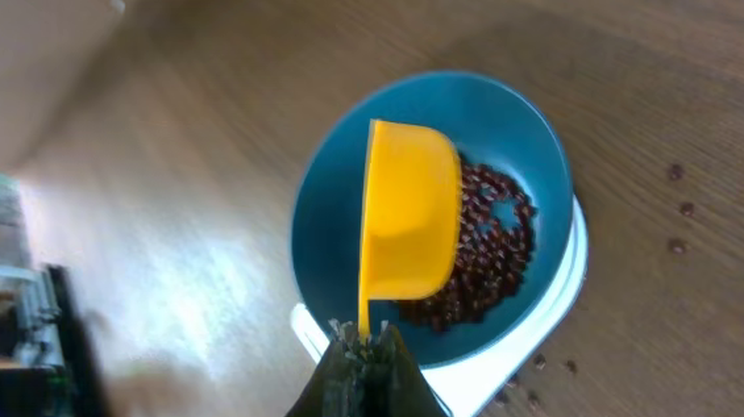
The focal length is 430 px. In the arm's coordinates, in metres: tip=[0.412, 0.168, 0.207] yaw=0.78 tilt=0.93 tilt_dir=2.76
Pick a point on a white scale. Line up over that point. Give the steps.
White scale: at (485, 371)
Spot straight below the gripper: (529, 360)
Error right in the picture ≈ -0.025 m
Error up in the picture ≈ -0.007 m
Picture right, in the arm's axes = (cos(yaw), sin(yaw)) = (cos(0.78), sin(0.78)) = (0.711, 0.703)
Picture up, in the arm's axes = (-sin(yaw), cos(yaw)) = (-0.703, 0.711)
Move = error right × picture right + error up × picture up = -0.025 × (0.711, 0.703) + (-0.007) × (-0.703, 0.711) = (-0.013, -0.023) m
New position = tip + move = (0.412, 0.168) + (-0.013, -0.023) = (0.399, 0.145) m
Length of the move = √((-0.013)² + (-0.023)²) = 0.026 m
Lined up to begin with (within 0.02 m)? 0.026 ≥ 0.02, so no
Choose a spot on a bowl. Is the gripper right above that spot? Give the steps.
Bowl: at (454, 101)
Spot straight below the gripper: (529, 360)
Error right in the picture ≈ -0.014 m
Error up in the picture ≈ 0.149 m
Picture right, in the arm's axes = (cos(yaw), sin(yaw)) = (cos(0.78), sin(0.78)) = (0.711, 0.703)
Picture up, in the arm's axes = (-sin(yaw), cos(yaw)) = (-0.703, 0.711)
Move = error right × picture right + error up × picture up = -0.014 × (0.711, 0.703) + 0.149 × (-0.703, 0.711) = (-0.115, 0.096) m
New position = tip + move = (0.412, 0.168) + (-0.115, 0.096) = (0.297, 0.264) m
Length of the move = √((-0.115)² + 0.096²) = 0.150 m
Lined up (within 0.02 m)? 0.150 ≥ 0.02, so no
